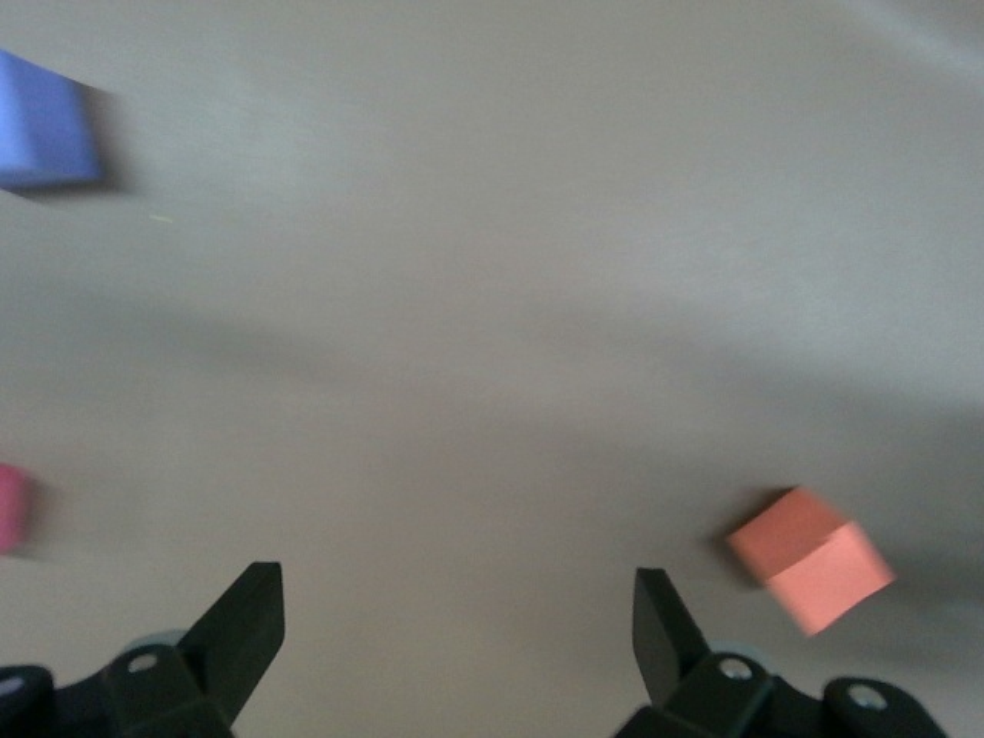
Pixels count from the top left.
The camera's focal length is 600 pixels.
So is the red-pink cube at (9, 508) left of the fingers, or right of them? Left.
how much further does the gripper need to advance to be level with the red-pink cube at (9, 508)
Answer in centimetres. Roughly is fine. 25 cm.
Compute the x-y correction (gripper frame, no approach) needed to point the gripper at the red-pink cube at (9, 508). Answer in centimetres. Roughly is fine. Left 33 cm, down 5 cm.
